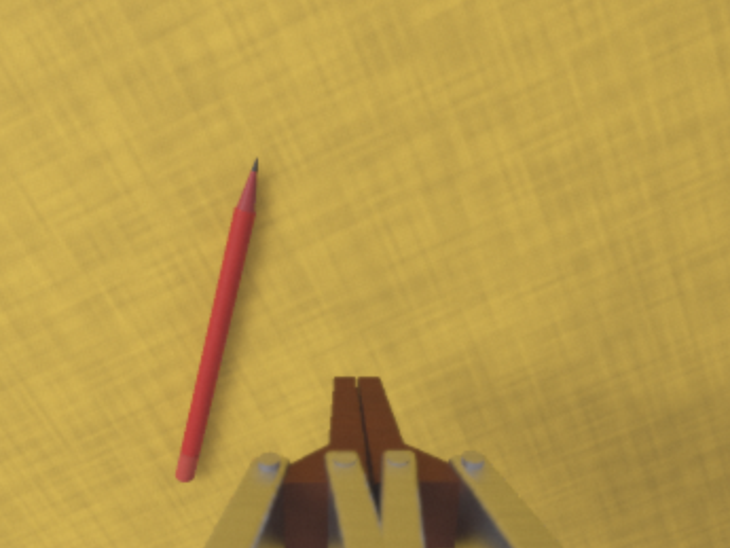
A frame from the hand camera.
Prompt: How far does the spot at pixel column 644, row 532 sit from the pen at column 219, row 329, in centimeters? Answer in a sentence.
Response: The straight-line distance between the pen at column 219, row 329 and the spot at pixel column 644, row 532 is 20.0 cm.

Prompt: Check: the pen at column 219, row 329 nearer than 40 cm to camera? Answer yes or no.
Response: yes

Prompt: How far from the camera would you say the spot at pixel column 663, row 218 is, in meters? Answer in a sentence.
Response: The depth of the spot at pixel column 663, row 218 is 0.202 m.

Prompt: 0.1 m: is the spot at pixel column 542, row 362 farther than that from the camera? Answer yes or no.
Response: yes

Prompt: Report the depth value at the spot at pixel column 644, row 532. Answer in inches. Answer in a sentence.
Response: Looking through the camera, the spot at pixel column 644, row 532 is about 9.3 in away.

